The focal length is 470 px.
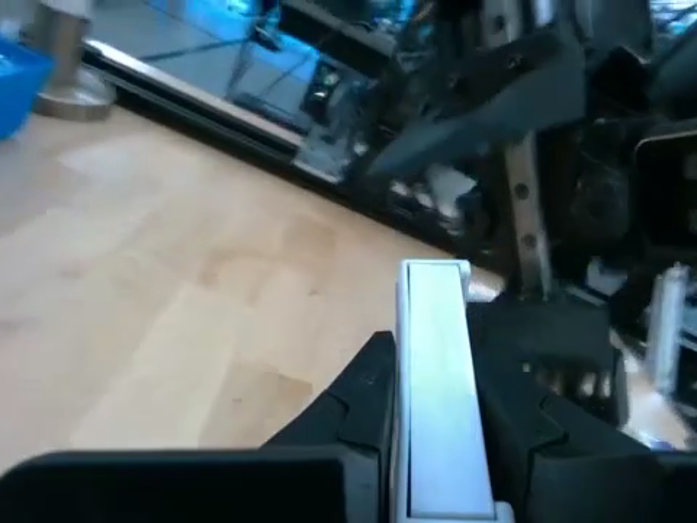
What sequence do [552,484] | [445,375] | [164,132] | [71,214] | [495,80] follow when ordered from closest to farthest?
[552,484]
[445,375]
[495,80]
[71,214]
[164,132]

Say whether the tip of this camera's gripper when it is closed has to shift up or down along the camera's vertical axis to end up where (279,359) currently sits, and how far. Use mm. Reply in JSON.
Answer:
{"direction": "down", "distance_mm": 36}

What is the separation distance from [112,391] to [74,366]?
2.1 centimetres

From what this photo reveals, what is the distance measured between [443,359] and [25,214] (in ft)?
0.958

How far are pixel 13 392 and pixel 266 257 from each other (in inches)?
7.43

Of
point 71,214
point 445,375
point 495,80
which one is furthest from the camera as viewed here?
point 71,214

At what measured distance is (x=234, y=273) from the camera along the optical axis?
32.6 cm

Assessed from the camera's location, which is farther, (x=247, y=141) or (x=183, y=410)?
(x=247, y=141)

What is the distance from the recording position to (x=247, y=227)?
38.6 cm

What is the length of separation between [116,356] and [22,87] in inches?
8.49

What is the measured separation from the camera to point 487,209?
0.193m

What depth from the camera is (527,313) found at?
164 mm

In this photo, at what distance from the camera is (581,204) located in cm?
17.3

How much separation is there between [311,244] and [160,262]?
137 millimetres

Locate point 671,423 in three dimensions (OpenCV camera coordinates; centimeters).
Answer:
(30.1, 15.1, 41.6)

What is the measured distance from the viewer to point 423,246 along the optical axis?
0.513m

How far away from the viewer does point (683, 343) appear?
582 mm

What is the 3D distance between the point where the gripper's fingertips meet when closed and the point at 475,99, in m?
0.097

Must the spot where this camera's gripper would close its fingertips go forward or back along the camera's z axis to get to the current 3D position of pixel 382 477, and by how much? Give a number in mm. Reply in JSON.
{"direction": "back", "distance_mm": 50}

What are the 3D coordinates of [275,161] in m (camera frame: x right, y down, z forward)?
(-0.076, -0.103, 0.496)

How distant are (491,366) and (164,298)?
9.20 inches

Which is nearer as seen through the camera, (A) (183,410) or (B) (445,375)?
(B) (445,375)

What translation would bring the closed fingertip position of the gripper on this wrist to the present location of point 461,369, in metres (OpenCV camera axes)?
(0.004, -0.001, -0.024)

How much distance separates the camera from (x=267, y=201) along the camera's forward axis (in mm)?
443

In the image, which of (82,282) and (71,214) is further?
(71,214)

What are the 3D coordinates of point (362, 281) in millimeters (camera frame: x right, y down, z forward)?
(12, 17, 394)

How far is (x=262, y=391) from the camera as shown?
0.814ft
